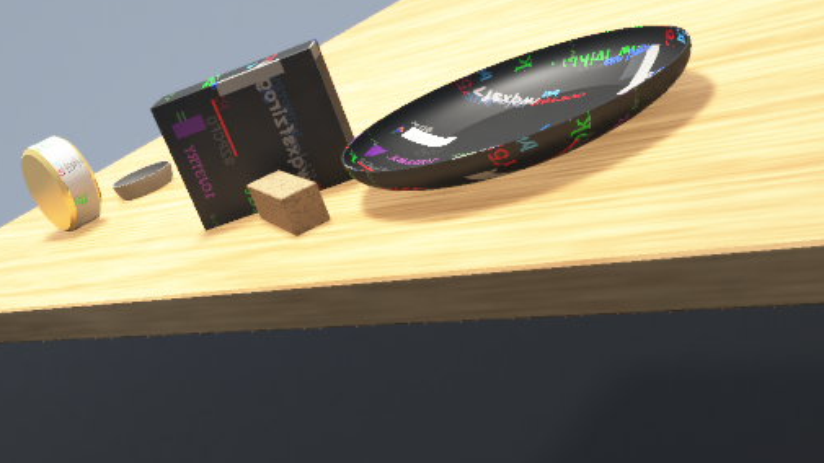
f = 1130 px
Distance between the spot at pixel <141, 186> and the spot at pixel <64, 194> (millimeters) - 85 millimeters
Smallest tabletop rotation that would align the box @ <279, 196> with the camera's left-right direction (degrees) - 65 degrees
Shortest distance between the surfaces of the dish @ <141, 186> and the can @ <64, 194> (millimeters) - 31 millimeters
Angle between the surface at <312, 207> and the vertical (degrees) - 0 degrees
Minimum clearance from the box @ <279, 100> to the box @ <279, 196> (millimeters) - 10 millimeters
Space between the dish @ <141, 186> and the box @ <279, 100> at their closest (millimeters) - 206 millimeters
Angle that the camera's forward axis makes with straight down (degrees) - 73 degrees
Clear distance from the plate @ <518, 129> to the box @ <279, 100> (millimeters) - 15 millimeters
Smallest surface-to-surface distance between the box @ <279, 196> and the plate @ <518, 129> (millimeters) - 21 millimeters
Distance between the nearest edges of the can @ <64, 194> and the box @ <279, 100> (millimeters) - 184 millimeters
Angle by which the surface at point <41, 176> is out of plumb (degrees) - 1 degree
